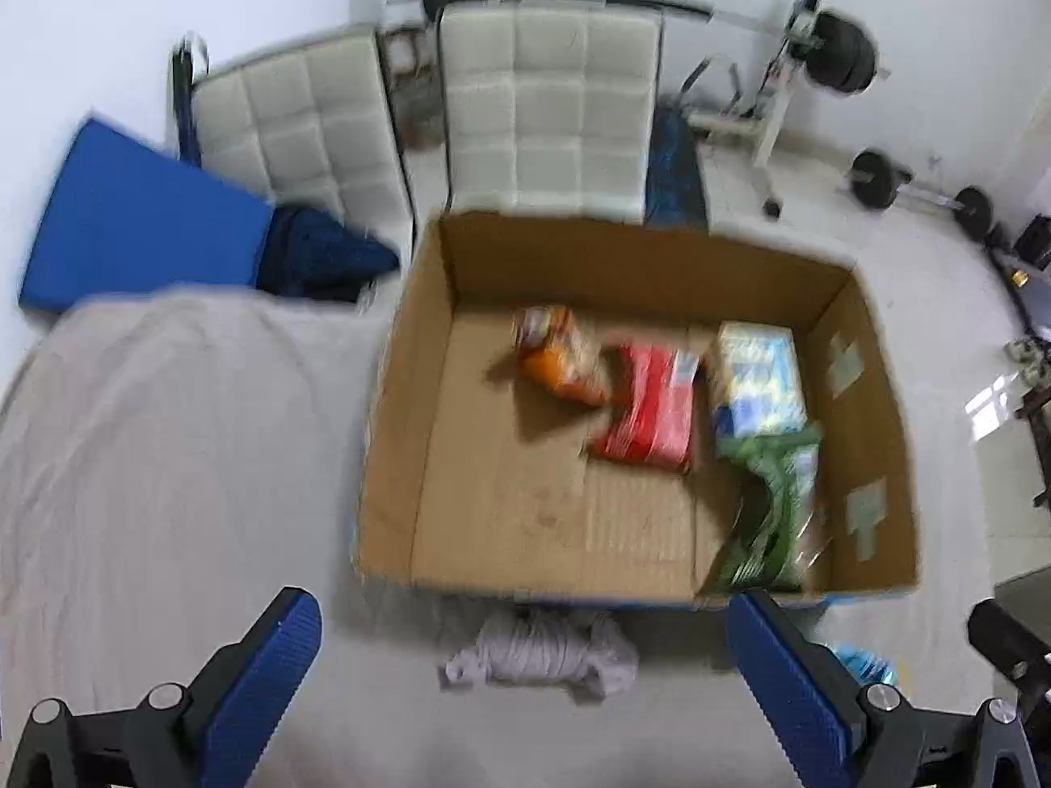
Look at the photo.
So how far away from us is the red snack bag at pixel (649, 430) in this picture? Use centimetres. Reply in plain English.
The red snack bag at pixel (649, 430) sits 28.7 centimetres from the camera.
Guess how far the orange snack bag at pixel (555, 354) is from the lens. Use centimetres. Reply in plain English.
Relative to the camera, the orange snack bag at pixel (555, 354) sits at a depth of 29.7 centimetres.
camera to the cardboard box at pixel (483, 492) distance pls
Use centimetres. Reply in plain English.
The cardboard box at pixel (483, 492) sits 28.8 centimetres from the camera.
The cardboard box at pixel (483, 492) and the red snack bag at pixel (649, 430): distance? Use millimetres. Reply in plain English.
A straight line from the cardboard box at pixel (483, 492) to the red snack bag at pixel (649, 430) would be 104 millimetres long.
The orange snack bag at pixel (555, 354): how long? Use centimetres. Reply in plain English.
The estimated length of the orange snack bag at pixel (555, 354) is 7.5 centimetres.
